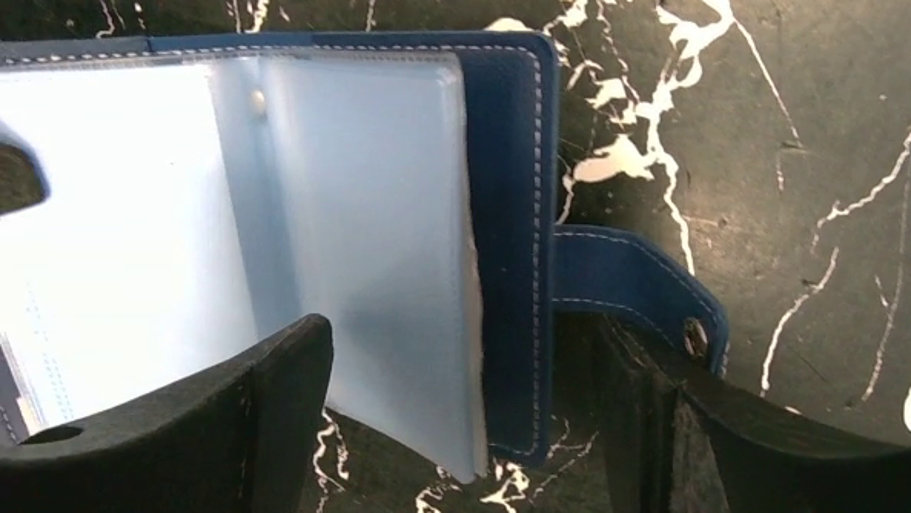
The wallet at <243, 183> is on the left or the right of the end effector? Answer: left
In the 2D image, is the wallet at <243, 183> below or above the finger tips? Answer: above
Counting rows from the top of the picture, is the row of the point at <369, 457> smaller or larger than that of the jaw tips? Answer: larger
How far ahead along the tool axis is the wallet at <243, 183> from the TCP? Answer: 2.2 cm
